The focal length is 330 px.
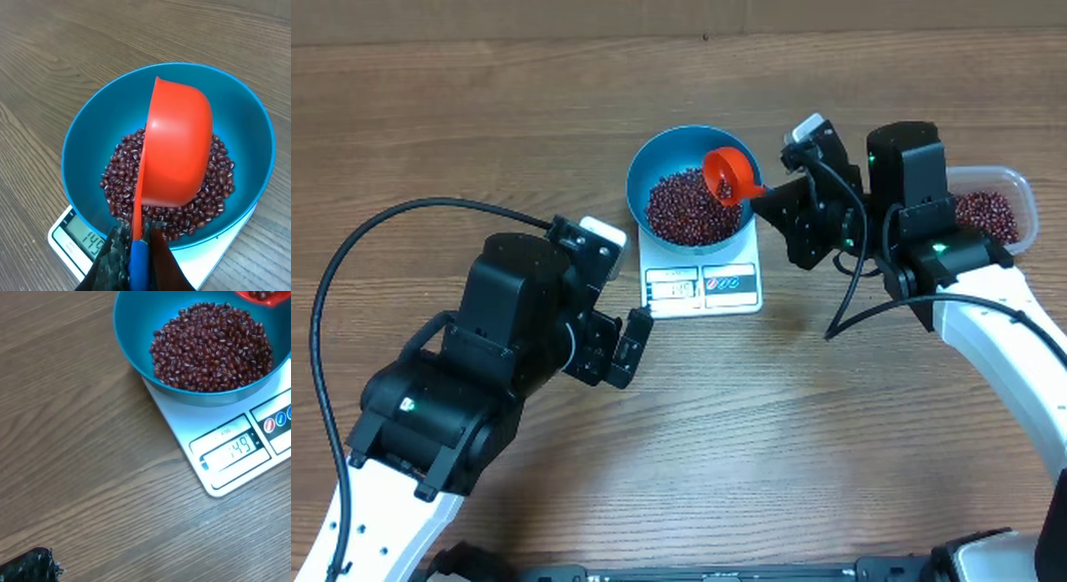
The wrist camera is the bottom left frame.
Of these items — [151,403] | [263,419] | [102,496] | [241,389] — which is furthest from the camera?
[151,403]

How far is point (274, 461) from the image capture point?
0.32m

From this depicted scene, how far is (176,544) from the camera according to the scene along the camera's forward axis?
1.073ft

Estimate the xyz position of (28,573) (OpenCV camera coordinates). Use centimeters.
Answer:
(-2.9, 3.4, 9.0)

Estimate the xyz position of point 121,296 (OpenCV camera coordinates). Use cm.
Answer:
(-2.0, -12.5, 31.4)

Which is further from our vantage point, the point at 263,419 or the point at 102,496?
the point at 102,496

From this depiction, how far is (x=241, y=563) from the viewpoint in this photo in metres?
0.31

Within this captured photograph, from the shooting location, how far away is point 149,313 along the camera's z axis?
1.159 feet

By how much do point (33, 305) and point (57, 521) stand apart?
280 mm

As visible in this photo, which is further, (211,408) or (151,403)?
(151,403)

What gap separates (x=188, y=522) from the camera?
1.089 feet

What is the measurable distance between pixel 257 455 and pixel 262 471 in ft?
0.06

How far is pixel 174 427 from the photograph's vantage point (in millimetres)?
348

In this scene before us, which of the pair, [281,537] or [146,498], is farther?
[146,498]

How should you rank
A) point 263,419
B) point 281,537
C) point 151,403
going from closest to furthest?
point 281,537 → point 263,419 → point 151,403

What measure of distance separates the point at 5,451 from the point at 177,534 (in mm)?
210

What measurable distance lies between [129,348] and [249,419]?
136mm

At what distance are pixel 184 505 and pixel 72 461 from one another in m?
0.13

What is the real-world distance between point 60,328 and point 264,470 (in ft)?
1.00

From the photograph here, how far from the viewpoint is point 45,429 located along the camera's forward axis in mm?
401

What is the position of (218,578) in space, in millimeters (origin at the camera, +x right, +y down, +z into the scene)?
(69, 136, 307)

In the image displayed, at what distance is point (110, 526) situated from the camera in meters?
0.35

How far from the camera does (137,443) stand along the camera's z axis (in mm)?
373
